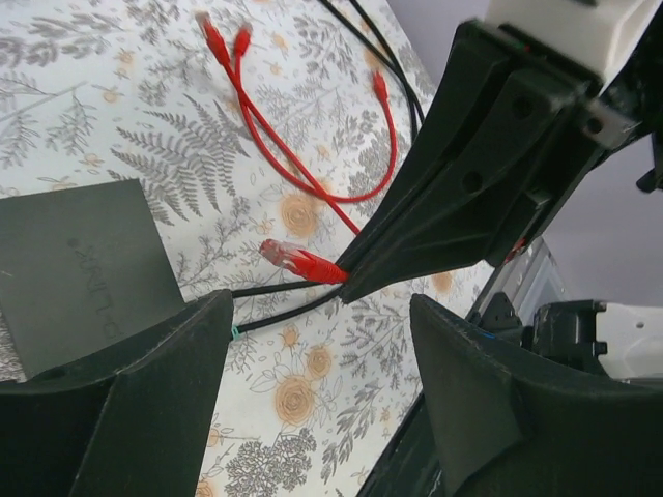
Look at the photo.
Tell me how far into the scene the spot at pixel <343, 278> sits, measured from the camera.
0.192 meters.
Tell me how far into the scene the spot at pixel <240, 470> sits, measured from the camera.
0.309 meters.
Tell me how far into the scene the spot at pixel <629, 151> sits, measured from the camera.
0.573 meters.
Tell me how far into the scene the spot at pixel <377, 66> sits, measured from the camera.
0.548 meters.
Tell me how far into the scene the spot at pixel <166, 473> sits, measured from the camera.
0.088 meters.
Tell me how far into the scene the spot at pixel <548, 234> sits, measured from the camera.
0.712 meters.
